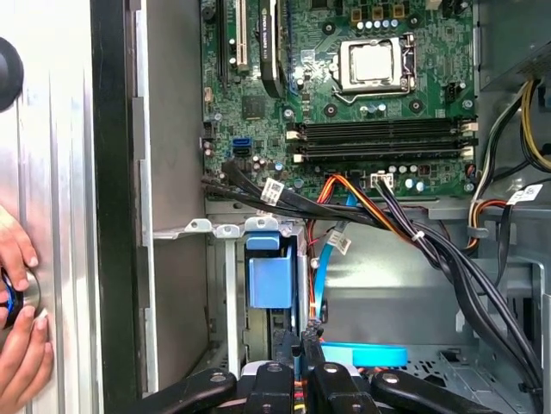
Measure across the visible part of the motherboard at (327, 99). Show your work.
Real span ≈ 24.3 cm
Endpoints: (203, 99), (474, 99)
Span in pixels = 474 − 203 = 271 px
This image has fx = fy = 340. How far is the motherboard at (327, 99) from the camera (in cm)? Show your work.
Distance = focal length × real span ÷ span in pixels = 340 × 24.3 ÷ 271 = 30.5 cm
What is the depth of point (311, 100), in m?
0.311
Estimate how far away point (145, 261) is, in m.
0.174
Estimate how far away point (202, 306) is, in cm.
31.7
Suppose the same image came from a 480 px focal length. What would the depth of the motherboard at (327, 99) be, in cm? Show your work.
Distance = focal length × real span ÷ span in pixels = 480 × 24.3 ÷ 271 = 43.0 cm
